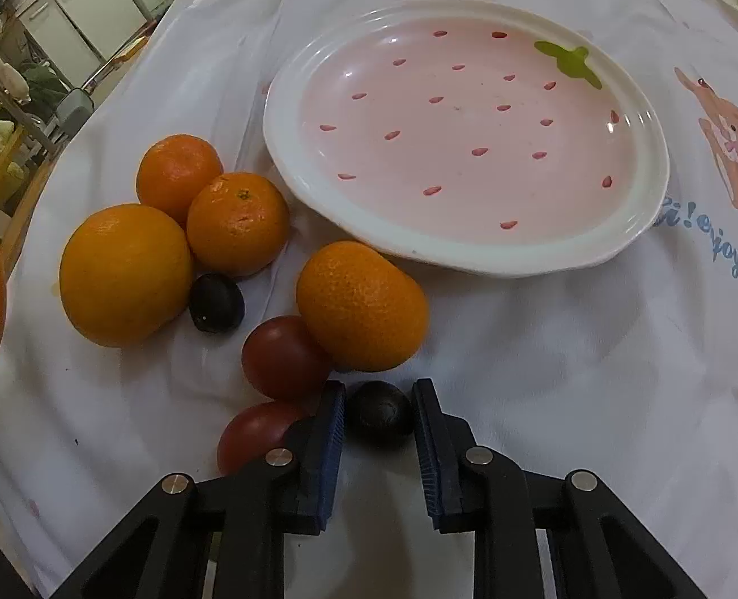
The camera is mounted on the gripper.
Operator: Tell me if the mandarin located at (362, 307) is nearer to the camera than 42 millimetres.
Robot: no
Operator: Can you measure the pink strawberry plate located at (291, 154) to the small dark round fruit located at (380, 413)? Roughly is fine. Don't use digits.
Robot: one hundred seven millimetres
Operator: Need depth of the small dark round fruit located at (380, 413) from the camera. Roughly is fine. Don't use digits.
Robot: one hundred six millimetres
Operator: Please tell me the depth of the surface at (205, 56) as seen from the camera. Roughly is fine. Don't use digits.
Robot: one hundred eighty-six millimetres
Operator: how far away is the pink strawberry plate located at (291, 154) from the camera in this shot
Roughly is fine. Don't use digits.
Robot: one hundred thirty-five millimetres
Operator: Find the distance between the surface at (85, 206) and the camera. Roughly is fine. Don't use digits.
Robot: one hundred fifty millimetres
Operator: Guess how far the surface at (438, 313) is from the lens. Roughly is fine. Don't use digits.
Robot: one hundred twenty-five millimetres
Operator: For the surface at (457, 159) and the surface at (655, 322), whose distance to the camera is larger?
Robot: the surface at (457, 159)
